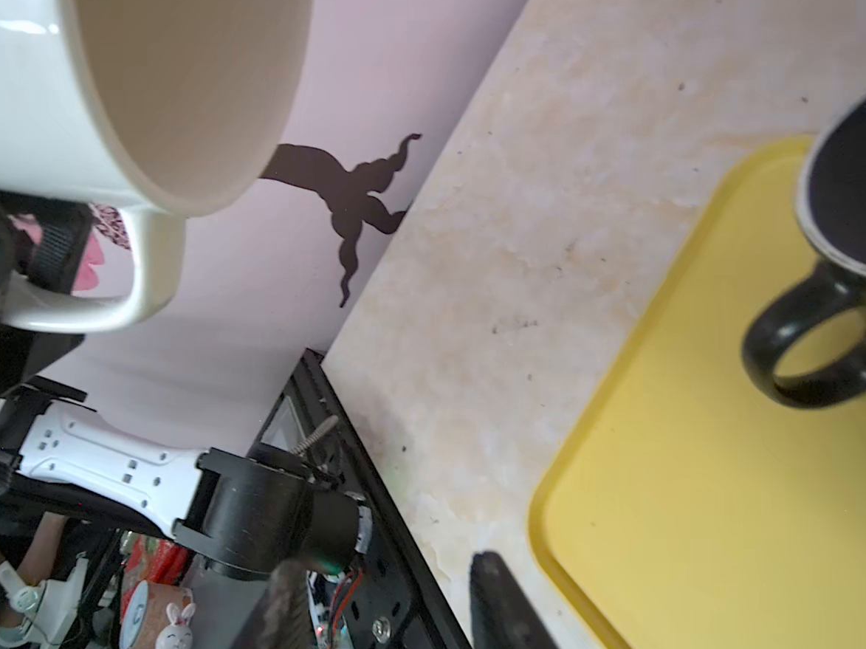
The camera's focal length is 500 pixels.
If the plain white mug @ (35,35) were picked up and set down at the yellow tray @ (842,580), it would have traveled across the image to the right.
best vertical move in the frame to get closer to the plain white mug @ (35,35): up
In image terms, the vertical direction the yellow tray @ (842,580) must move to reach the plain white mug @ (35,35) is up.
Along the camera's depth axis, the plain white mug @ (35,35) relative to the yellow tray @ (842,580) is closer.
